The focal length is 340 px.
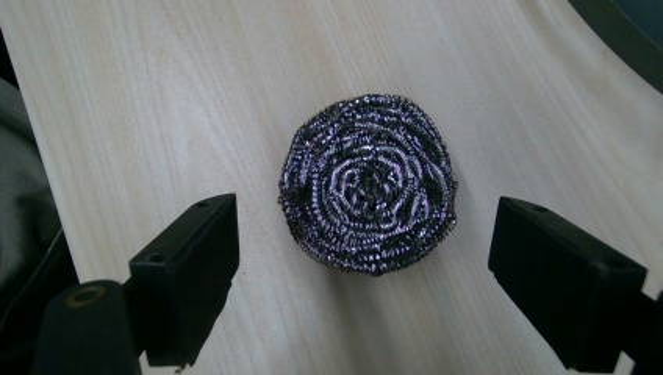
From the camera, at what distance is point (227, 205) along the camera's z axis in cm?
8.7

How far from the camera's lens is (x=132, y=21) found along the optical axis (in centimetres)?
15.3

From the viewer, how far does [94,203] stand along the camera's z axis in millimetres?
147

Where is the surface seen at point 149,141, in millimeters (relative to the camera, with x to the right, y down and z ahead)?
(-79, -20, 148)

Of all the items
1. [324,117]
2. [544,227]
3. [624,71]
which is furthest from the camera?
[624,71]

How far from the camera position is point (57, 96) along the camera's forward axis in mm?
152

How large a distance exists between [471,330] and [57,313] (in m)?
0.132

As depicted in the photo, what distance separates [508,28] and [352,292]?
12.7 centimetres

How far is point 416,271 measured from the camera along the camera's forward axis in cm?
13.6

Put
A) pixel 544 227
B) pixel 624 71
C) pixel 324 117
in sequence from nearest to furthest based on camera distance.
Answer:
pixel 544 227 → pixel 324 117 → pixel 624 71

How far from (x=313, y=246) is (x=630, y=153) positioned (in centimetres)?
13.1

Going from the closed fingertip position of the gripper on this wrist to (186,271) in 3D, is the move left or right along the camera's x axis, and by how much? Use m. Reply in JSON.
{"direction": "left", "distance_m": 0.037}

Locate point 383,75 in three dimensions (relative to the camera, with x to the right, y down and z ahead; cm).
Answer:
(2.2, -4.7, 14.3)

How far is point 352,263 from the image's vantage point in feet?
0.340

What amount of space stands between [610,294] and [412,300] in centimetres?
8.1

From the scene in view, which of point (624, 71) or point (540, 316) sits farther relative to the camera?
point (624, 71)

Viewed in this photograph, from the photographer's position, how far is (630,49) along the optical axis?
131 mm

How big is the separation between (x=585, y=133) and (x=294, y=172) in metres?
0.118

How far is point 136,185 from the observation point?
0.146 meters

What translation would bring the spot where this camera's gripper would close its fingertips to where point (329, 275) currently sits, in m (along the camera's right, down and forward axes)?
(-0.010, 0.030, 0.026)

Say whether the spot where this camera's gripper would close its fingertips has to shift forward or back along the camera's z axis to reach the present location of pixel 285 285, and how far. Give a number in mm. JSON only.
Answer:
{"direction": "forward", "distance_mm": 27}

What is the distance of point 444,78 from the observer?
141 millimetres

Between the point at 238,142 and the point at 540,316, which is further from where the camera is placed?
the point at 238,142

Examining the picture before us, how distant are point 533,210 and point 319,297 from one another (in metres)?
0.087

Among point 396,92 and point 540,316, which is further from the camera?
point 396,92

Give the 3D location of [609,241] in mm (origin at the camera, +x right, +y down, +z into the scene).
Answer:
(109, 21, 132)

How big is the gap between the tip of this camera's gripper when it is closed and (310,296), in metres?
0.049
